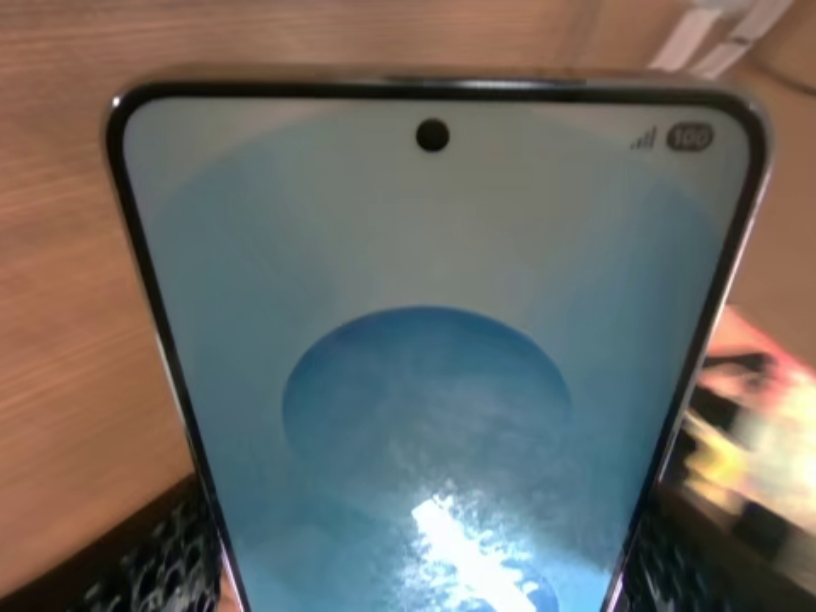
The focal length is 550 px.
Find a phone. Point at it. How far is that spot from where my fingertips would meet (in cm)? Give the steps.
Where the fingertips would meet: at (418, 502), depth ~ 9.5 cm
Phone: at (436, 249), depth ~ 6.4 cm
Forward = object depth - fingertip depth = 6.4 - 9.5 = -3.1 cm
Right of the fingertips ~ 0.2 cm
Down from the fingertips ~ -4.1 cm
Straight-line distance = sqrt(forward**2 + right**2 + down**2) = sqrt((-3.1)**2 + 0.2**2 + (-4.1)**2) = 5.1 cm
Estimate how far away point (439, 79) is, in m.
0.056
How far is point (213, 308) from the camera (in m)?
0.069
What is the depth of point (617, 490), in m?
0.082
